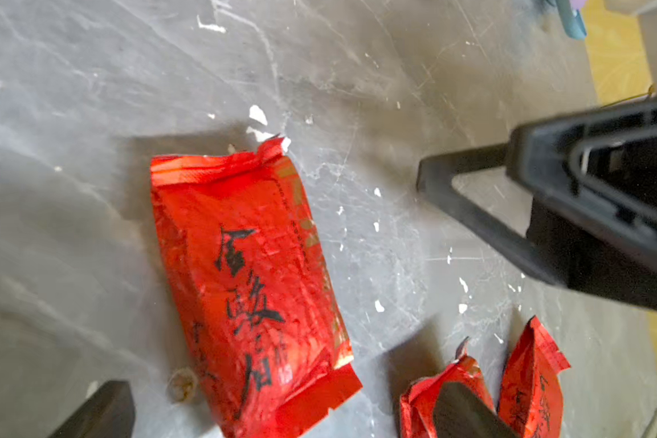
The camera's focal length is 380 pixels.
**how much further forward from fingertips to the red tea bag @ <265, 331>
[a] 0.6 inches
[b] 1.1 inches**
[b]

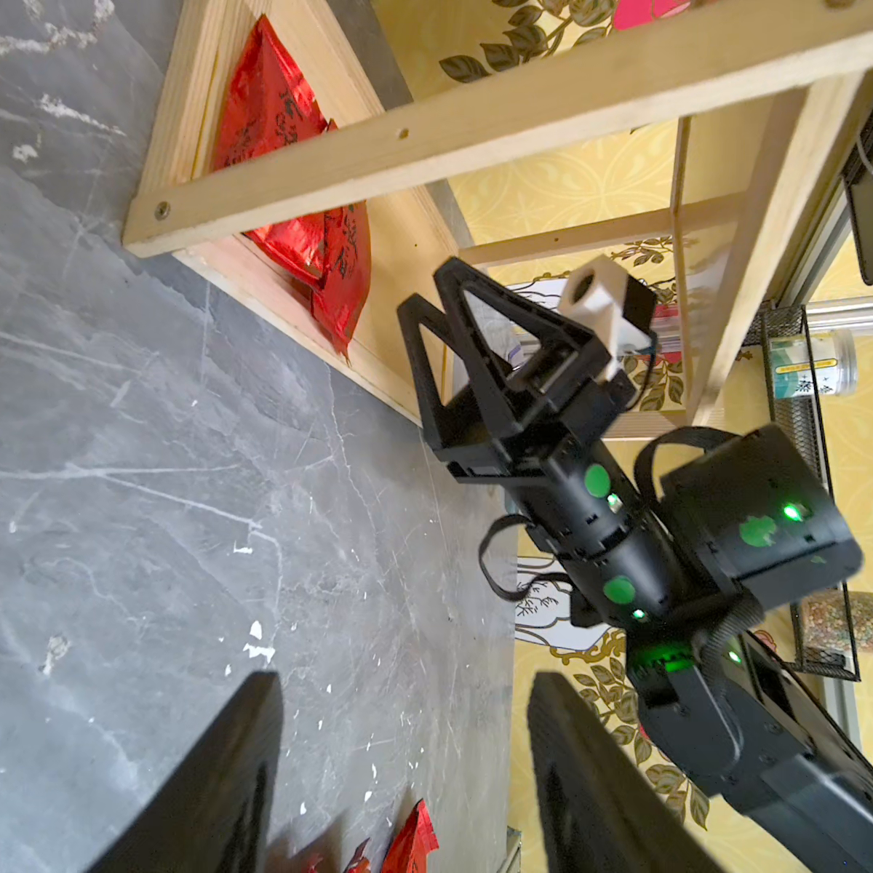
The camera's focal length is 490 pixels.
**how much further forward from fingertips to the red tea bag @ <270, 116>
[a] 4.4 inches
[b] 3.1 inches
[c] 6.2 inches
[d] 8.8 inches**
[c]

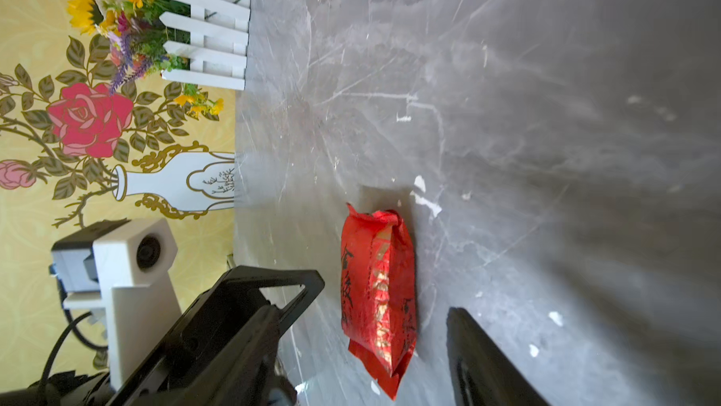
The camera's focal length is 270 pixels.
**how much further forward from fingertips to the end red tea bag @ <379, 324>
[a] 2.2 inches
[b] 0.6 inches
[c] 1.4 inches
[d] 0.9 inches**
[c]

